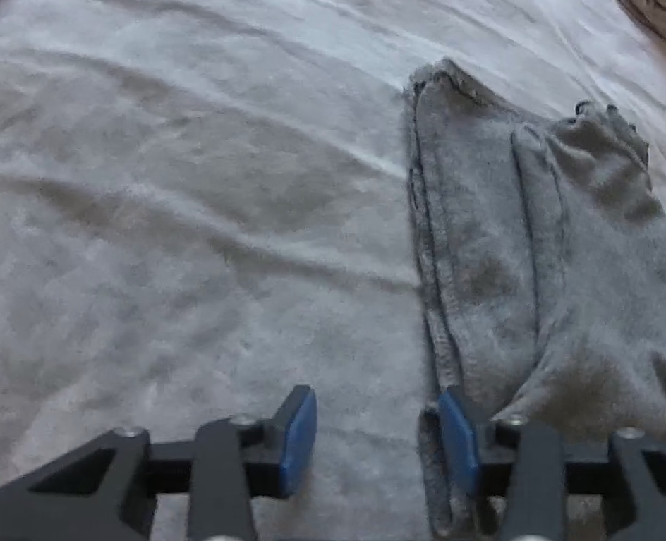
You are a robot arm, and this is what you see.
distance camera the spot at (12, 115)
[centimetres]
16.9 cm

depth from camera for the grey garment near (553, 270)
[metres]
0.216 m

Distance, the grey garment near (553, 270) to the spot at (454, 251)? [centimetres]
4.6 cm

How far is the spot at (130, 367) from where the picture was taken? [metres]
0.152 m

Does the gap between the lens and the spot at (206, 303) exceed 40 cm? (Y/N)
N

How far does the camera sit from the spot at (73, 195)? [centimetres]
16.7 cm

